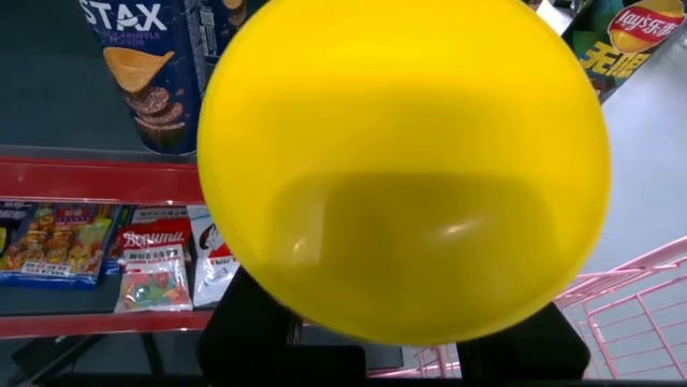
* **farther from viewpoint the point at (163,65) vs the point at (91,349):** The point at (91,349)
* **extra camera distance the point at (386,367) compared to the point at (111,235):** 34 cm
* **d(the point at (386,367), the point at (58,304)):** 80 cm
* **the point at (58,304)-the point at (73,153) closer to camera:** The point at (73,153)
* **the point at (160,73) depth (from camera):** 24 cm
